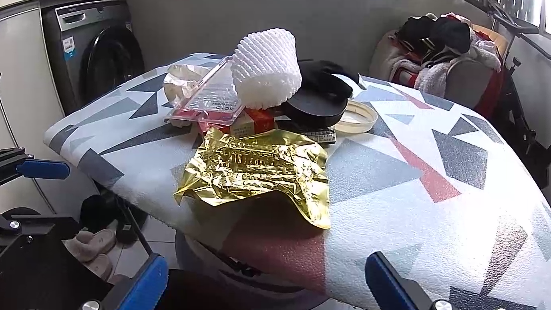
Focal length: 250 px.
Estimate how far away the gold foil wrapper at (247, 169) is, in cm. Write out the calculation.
Physical size ≈ 12.8 cm
Opposite edges: (191, 160), (328, 183)
Size in pixels = √((328 - 191)² + (183 - 160)²) = 139 px
Depth = focal length × physical size / size in pixels = 250 × 12.8 / 139 = 23.0 cm
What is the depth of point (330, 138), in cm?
27.4
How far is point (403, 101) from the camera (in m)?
0.43
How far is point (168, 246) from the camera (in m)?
0.75
